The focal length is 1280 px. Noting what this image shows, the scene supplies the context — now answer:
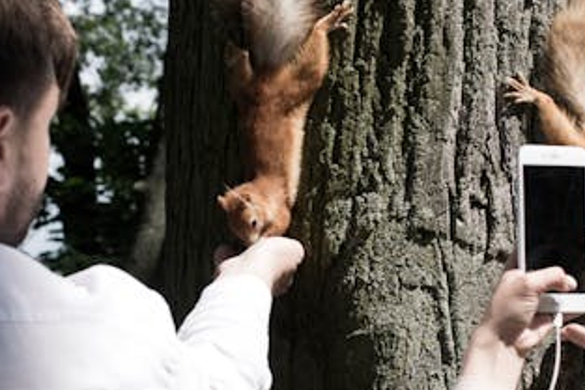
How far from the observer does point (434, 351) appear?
222cm

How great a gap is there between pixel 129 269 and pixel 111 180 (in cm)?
146

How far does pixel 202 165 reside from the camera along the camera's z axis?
97.4 inches

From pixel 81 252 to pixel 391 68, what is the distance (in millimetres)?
7594

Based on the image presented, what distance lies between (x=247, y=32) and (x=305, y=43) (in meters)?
0.12

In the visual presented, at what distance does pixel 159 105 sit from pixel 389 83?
8.17 metres

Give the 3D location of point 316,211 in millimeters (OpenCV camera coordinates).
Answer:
(43, 30, 2274)

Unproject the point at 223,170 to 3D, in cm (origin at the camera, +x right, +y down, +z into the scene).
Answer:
(-13, -5, 242)

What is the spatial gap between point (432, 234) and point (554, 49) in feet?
1.28

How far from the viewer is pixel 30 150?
1563 mm

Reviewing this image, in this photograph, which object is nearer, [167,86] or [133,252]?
[167,86]

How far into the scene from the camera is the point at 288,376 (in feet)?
7.60

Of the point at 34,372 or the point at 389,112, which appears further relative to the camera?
the point at 389,112

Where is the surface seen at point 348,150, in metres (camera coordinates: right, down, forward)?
(0.10, -0.08, 2.26)

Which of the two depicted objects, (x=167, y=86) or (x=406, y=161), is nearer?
(x=406, y=161)

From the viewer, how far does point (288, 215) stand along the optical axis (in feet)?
7.54

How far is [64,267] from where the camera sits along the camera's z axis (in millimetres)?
9321

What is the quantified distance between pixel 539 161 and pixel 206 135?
2.23 feet

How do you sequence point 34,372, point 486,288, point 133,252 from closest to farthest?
1. point 34,372
2. point 486,288
3. point 133,252

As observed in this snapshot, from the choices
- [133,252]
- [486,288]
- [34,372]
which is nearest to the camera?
[34,372]

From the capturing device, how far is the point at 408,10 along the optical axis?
7.38 ft

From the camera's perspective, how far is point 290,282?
227cm

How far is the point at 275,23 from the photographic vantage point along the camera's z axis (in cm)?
228
